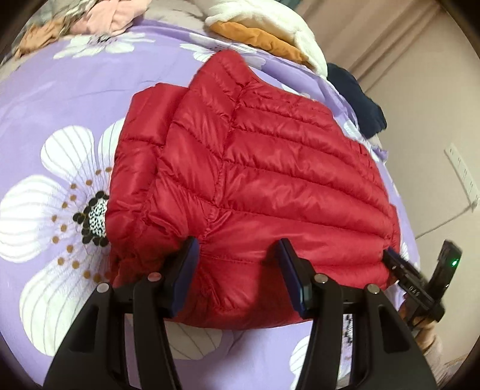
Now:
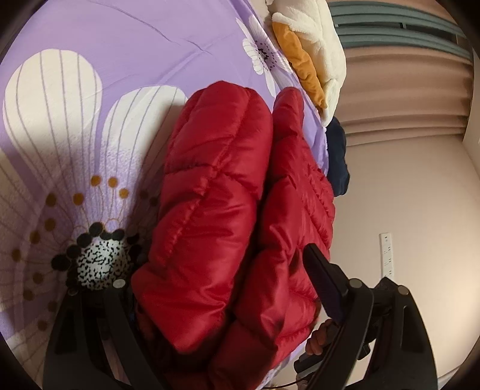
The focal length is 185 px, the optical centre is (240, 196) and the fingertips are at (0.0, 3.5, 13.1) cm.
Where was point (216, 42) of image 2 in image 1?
[166, 70]
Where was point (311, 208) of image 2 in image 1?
[269, 128]
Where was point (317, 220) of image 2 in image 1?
[289, 134]
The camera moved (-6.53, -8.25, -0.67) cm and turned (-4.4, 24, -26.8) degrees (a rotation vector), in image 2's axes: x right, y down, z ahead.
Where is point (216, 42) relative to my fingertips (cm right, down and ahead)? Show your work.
In image 1: (166, 70)
Lens distortion: too large to triangulate
Estimated depth ≈ 18.3 cm
Right of the camera ≈ -3.3 cm
Down from the camera ≈ -20.8 cm
Offset = (right, down, depth) - fingertips = (-3.3, -20.8, 18.3) - (0.0, 3.5, 13.1) = (-3.3, -24.3, 5.2) cm
Between the fingers? no
